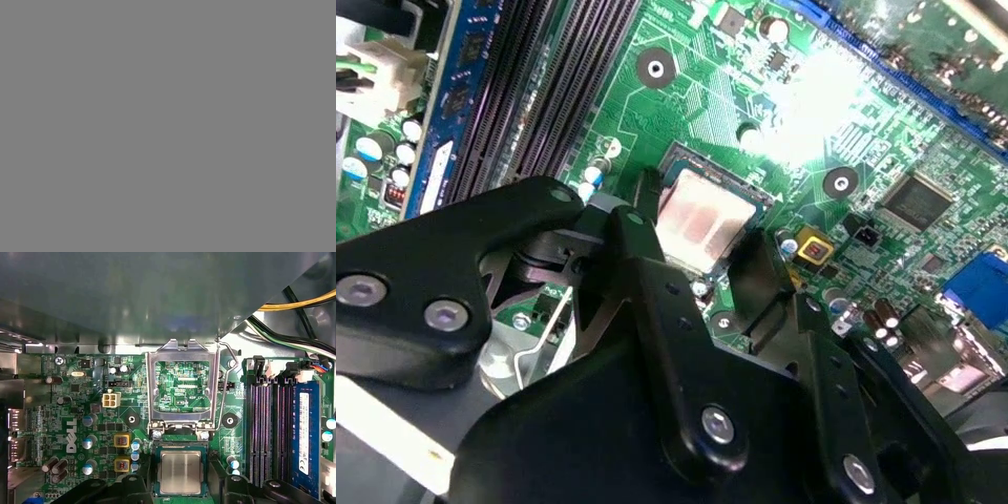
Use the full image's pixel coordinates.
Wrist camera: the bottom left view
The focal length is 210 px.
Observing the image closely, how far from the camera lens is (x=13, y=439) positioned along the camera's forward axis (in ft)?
0.51

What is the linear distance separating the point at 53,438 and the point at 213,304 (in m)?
0.15

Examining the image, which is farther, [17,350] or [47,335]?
[17,350]

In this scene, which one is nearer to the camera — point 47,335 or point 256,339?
point 47,335

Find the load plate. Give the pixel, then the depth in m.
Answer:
(182,386), 0.160 m

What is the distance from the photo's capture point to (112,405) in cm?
15.0

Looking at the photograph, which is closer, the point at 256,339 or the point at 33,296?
the point at 33,296

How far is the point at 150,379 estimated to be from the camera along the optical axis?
152 millimetres

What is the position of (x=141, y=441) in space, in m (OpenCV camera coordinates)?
(-0.020, 0.046, 0.157)

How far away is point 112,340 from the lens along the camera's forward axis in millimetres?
152

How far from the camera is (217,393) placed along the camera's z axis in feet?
0.52

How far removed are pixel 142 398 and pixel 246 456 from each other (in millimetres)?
91

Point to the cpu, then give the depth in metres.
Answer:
(179, 473), 0.153 metres

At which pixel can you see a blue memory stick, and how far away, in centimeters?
(305, 431), 13.7 centimeters

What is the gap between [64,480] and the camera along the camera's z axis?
0.16m

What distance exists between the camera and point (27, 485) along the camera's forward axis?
14.0 centimetres

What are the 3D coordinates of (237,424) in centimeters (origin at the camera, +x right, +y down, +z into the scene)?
(5.4, 3.3, 15.9)

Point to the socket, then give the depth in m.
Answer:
(181,448), 0.155 m

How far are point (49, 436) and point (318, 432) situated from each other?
18.8cm

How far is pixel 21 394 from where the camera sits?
0.13 m

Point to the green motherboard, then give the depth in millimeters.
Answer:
(79,410), 160 millimeters
